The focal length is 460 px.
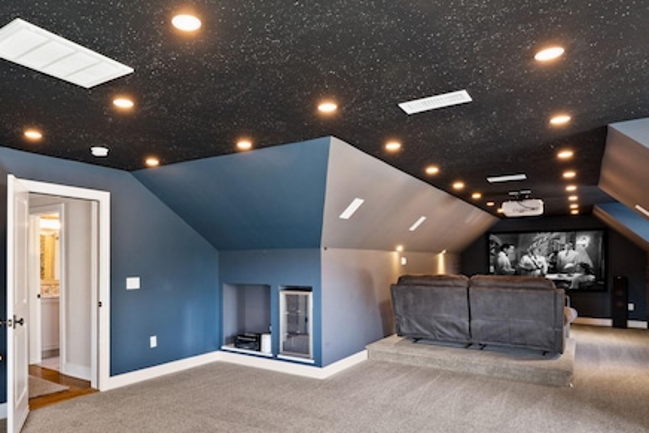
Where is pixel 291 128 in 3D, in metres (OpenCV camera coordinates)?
(-0.28, -0.68, 3.68)

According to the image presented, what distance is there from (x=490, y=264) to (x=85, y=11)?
1118 centimetres

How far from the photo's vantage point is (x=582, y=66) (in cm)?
272

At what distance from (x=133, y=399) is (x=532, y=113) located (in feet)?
14.2

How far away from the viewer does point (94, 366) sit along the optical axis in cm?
466

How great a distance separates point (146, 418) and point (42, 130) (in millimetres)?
2586

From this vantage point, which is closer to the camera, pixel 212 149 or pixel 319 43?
pixel 319 43

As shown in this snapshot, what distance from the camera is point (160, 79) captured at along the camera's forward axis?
266 cm

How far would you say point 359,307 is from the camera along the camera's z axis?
641cm

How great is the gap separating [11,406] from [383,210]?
453cm

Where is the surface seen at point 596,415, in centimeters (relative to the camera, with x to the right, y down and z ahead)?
(241, 180, 422)

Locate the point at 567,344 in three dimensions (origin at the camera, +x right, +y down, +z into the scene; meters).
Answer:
(3.61, 1.95, 7.10)

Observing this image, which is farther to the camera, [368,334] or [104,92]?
[368,334]

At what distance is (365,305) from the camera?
6602 mm

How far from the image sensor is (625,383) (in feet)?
17.7

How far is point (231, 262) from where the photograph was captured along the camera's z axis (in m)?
6.24

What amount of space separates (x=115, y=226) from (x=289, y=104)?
9.53 ft

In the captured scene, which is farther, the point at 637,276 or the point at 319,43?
the point at 637,276

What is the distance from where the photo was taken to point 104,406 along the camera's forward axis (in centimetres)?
402

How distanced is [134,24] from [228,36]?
1.39 ft

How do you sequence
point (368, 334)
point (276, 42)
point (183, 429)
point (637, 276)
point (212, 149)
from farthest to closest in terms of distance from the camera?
point (637, 276) → point (368, 334) → point (212, 149) → point (183, 429) → point (276, 42)

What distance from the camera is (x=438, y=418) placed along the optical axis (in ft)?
13.2

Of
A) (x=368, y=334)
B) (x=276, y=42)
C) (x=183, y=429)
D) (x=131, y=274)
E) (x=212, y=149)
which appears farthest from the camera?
(x=368, y=334)
